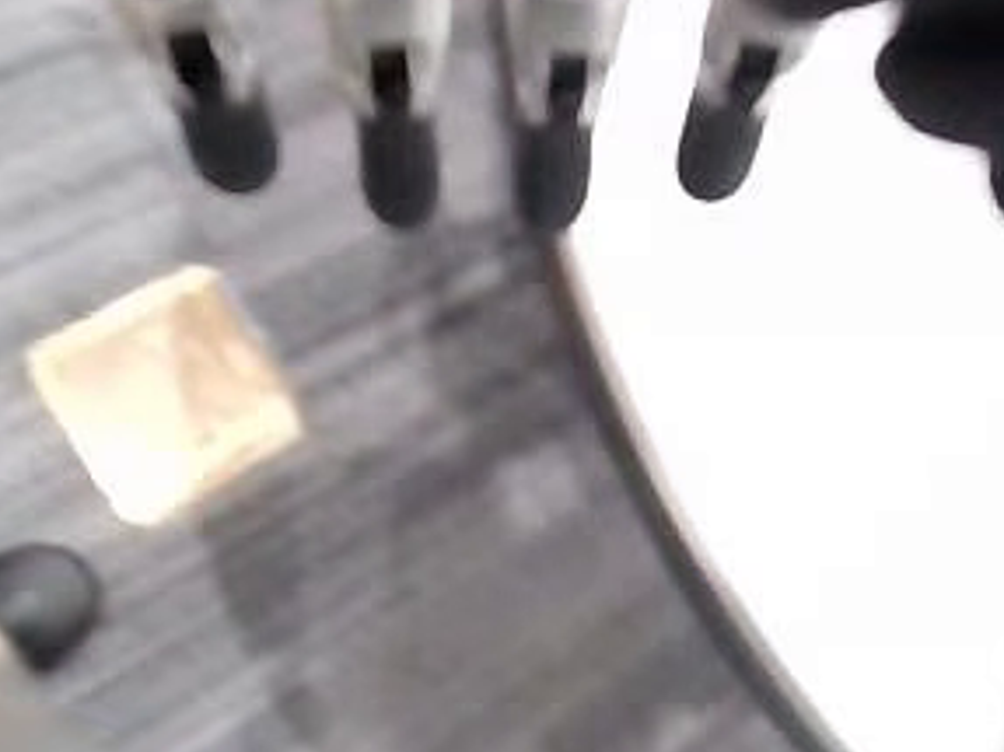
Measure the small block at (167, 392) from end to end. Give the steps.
True size: about 11.9 cm
Edge pixels: (74, 454), (261, 331)
Size in pixels = sqrt((261 - 74)^2 + (454 - 331)^2) = 224 px
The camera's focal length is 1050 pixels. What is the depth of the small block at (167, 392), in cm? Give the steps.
Distance = focal length * true size / size in pixels = 1050 * 11.9 / 224 = 55.8 cm
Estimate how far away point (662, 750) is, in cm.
64.1
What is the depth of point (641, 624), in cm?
64.4
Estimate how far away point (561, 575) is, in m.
0.632
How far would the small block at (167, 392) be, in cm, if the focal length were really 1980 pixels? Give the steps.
Distance = focal length * true size / size in pixels = 1980 * 11.9 / 224 = 105.2 cm
